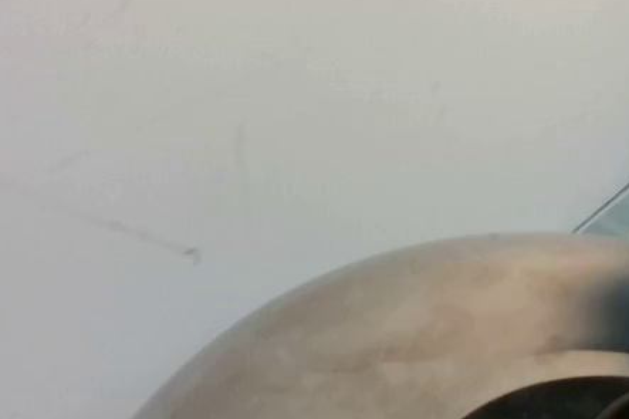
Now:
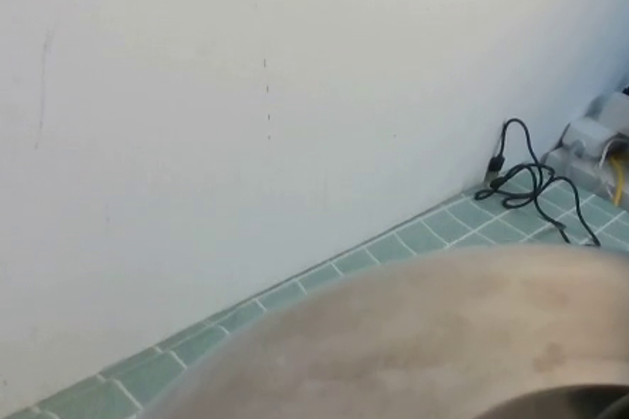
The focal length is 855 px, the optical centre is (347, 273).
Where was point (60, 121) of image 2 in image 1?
[260, 202]
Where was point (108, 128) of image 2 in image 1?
[302, 195]
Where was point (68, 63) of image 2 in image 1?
[255, 150]
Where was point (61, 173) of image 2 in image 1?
[272, 247]
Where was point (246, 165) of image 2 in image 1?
[435, 190]
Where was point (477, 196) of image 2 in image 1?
out of view
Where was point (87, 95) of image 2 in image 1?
[277, 173]
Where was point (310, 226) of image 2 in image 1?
[512, 229]
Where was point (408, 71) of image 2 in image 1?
[577, 50]
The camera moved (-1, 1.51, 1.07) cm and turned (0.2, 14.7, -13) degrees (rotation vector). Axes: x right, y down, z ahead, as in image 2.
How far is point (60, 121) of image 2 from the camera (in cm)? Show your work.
Same point in image 1: (260, 202)
Lens distortion: small
Corrected for the turn = (260, 202) rotated by (-0.2, -14.7, 13) degrees = (49, 156)
Shift in y = 156 - 121 = 35 px
Pixels from centre = 156 - 273 = -117 px
Depth = (focal length * move down - pixels from centre * move ahead) / shift = (855 * 1.51 - (-117) * 1.07) / 35 = (1291.05 - (-125.19)) / 35 = 1416.24 / 35 = 40.5 cm
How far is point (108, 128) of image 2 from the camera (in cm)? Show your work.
Same point in image 1: (302, 195)
Lens distortion: small
Corrected for the turn = (302, 195) rotated by (-0.2, -14.7, 13) degrees = (96, 160)
Shift in y = 160 - 128 = 32 px
Pixels from centre = 160 - 273 = -113 px
Depth = (focal length * move down - pixels from centre * move ahead) / shift = (855 * 1.51 - (-113) * 1.07) / 32 = (1291.05 - (-120.91)) / 32 = 1411.96 / 32 = 44.1 cm
